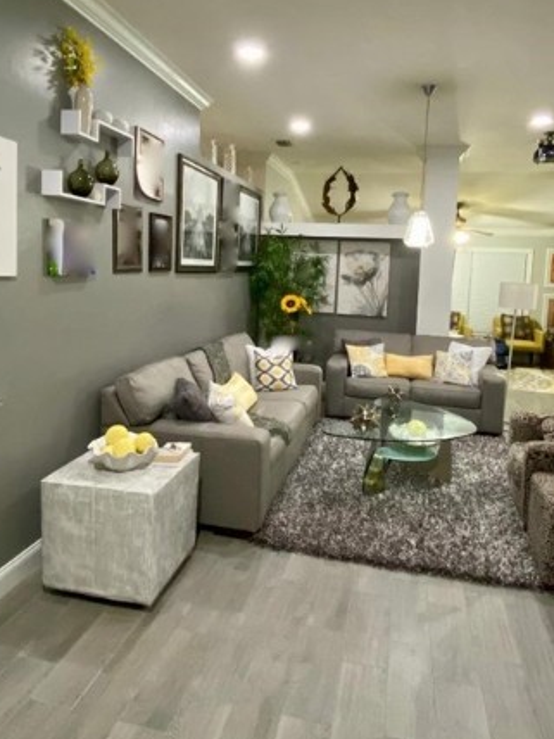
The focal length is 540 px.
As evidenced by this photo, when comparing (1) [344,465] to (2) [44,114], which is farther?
(1) [344,465]

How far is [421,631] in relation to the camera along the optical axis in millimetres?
2408

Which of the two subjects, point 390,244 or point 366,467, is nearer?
point 366,467

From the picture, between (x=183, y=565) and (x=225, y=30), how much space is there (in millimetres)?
2857

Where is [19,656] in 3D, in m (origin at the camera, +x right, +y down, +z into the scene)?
(-0.97, 1.06, 2.18)

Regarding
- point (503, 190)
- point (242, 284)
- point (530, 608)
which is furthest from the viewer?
point (503, 190)

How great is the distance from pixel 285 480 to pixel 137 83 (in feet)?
8.99

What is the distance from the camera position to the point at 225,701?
2.00 metres

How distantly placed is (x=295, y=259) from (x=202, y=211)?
190 cm

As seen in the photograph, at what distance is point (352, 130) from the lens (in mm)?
4843

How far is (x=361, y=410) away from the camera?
389 cm

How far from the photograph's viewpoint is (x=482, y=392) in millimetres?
5070

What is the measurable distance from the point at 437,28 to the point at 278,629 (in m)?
3.03

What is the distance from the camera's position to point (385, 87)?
12.0 ft

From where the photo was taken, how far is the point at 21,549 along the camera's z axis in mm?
2630

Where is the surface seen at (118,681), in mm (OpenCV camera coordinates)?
(-567, 1088, 2074)

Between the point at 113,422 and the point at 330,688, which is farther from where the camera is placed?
the point at 113,422

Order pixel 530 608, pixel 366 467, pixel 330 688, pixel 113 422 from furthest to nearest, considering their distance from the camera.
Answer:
pixel 366 467
pixel 113 422
pixel 530 608
pixel 330 688

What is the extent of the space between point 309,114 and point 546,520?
3.47m

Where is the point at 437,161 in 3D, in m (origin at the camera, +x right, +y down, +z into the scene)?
(1.62, -2.13, 5.25)

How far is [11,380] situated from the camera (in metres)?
2.44

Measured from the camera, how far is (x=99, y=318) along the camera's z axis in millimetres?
3093

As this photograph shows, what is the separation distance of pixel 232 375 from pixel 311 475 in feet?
3.30
